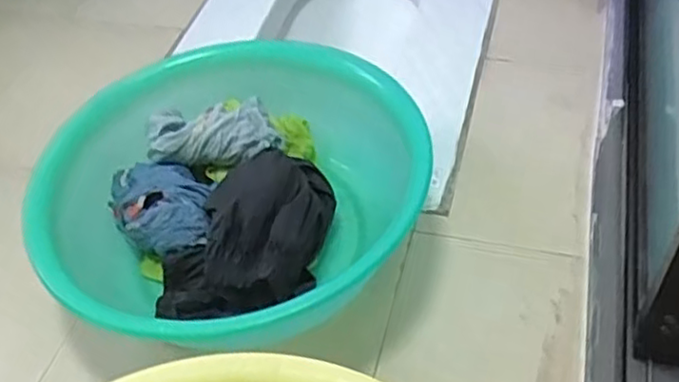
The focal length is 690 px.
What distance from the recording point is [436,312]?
2.116 ft

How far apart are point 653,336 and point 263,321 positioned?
1.033 ft

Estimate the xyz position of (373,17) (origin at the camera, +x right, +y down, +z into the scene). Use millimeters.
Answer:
(48, -246, 982)

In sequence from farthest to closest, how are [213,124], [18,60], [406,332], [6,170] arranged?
[18,60] > [6,170] > [213,124] > [406,332]

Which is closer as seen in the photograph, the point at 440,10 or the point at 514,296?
the point at 514,296

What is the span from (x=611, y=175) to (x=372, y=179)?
0.253 meters

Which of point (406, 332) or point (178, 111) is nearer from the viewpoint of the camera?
point (406, 332)

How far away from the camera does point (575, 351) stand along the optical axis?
2.012ft

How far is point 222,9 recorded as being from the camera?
100.9 centimetres

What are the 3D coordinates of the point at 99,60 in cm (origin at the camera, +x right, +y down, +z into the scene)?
(-33.2, -18.1, 95.8)

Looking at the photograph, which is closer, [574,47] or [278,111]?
[278,111]

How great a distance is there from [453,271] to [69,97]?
0.561m

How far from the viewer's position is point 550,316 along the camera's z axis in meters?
0.641

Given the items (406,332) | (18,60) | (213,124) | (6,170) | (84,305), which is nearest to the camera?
(84,305)

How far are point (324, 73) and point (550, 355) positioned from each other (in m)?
0.362

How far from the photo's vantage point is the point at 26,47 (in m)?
0.972

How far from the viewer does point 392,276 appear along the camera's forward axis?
2.317ft

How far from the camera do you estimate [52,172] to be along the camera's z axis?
675mm

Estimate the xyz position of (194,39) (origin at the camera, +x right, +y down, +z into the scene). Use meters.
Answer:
(-0.211, -0.220, 1.005)

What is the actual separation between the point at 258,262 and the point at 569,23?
2.164 feet

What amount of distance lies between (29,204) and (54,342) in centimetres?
13.6

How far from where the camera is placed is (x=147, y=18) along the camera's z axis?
1206 millimetres

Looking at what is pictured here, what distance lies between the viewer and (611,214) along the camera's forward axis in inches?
28.17
